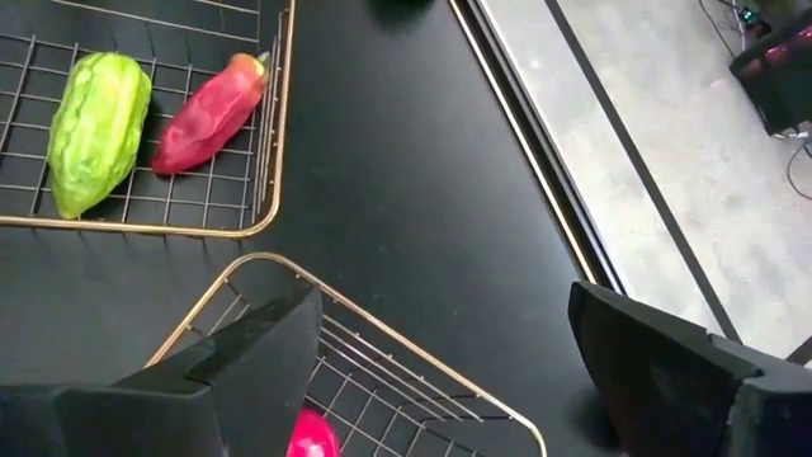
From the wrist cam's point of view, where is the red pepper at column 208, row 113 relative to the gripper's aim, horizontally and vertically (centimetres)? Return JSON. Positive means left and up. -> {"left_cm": 17.7, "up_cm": 2.7}
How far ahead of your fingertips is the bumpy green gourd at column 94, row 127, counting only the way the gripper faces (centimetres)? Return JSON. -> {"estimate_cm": 19.6}
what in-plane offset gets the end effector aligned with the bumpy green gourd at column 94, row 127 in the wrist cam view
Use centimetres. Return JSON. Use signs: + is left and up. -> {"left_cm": 23.6, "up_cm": 2.2}
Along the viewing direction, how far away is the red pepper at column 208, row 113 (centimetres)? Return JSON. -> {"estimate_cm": 32.9}
